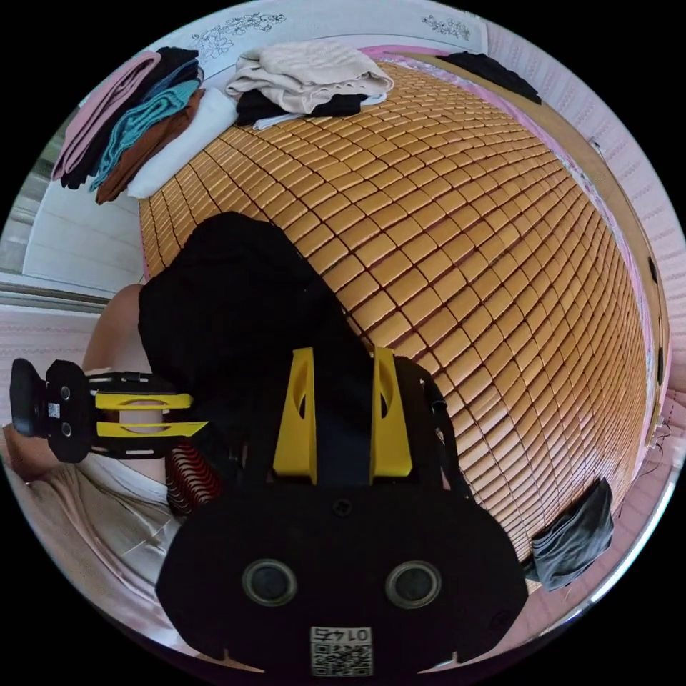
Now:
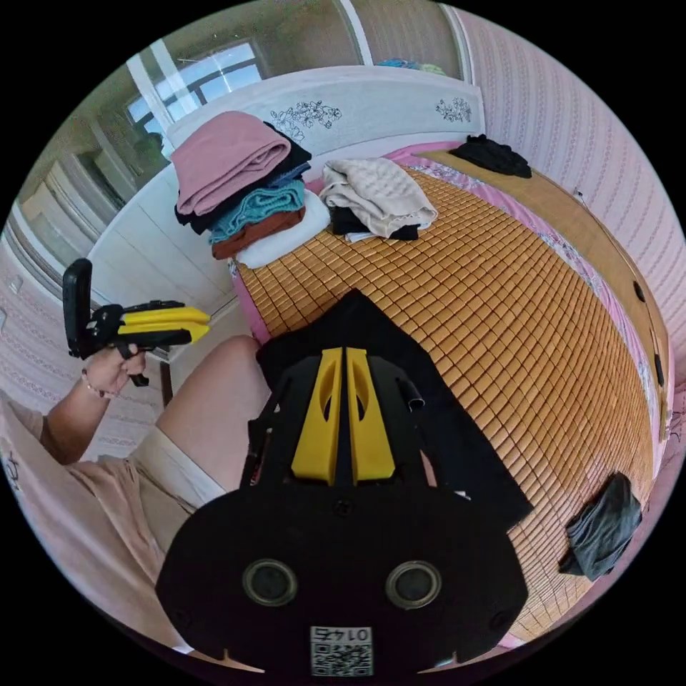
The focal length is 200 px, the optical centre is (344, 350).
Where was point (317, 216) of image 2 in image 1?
[217, 112]
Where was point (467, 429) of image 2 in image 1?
hidden
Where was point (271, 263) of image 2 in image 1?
[165, 184]
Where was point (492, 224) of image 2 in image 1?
[486, 116]
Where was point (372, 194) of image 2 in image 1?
[287, 66]
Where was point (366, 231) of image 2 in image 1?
[281, 112]
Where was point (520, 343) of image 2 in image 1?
[526, 281]
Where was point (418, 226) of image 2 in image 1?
[362, 99]
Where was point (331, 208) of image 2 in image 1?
[236, 97]
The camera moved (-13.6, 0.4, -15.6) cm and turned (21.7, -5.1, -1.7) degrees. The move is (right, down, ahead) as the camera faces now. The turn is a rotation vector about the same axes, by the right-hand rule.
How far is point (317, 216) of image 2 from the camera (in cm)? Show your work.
Match in image 1: (217, 112)
Lens distortion: too large to triangulate
Depth ≈ 48.6 cm
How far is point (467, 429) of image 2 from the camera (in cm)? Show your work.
Match in image 1: hidden, so can't triangulate
Depth ≈ 26.5 cm
